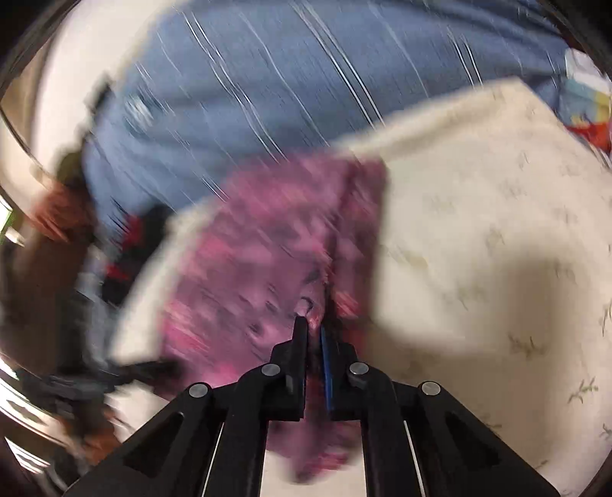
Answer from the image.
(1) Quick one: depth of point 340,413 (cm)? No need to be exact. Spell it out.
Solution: six centimetres
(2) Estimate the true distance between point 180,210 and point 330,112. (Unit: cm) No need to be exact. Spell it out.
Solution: thirty-eight centimetres
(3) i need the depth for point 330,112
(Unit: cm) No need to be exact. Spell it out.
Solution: twenty-eight centimetres
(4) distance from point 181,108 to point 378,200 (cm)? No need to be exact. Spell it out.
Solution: thirty-nine centimetres
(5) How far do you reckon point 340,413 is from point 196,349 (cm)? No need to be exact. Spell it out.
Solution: fourteen centimetres
